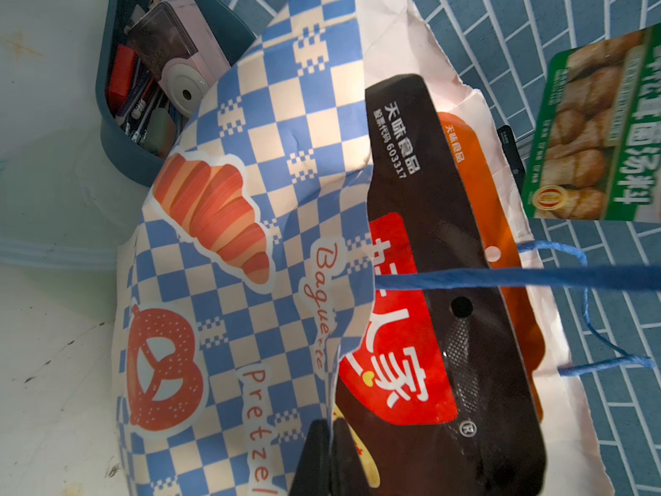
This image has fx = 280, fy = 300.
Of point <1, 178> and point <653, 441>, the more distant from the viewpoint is point <653, 441>.
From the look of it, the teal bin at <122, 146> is 9.3 in from the camera.
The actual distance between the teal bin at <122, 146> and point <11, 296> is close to 5.1 in.
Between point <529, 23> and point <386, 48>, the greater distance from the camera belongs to point <529, 23>.
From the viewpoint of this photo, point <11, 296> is 7.8 in away.
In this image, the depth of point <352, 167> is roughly 4.8 in.
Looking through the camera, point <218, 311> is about 5.6 in away.
